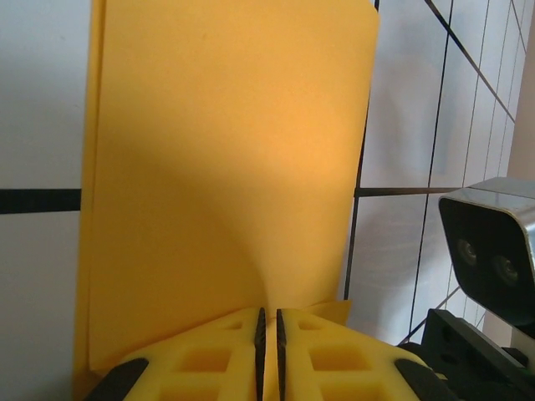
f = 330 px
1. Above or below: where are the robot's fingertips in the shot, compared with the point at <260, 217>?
The robot's fingertips appear below the point at <260, 217> in the shot.
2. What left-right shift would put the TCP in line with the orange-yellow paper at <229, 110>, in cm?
1.1 centimetres to the left, approximately.
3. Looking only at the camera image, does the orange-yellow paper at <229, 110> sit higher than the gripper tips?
Yes.
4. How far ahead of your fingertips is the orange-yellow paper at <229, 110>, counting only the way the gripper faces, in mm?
15 millimetres or so.
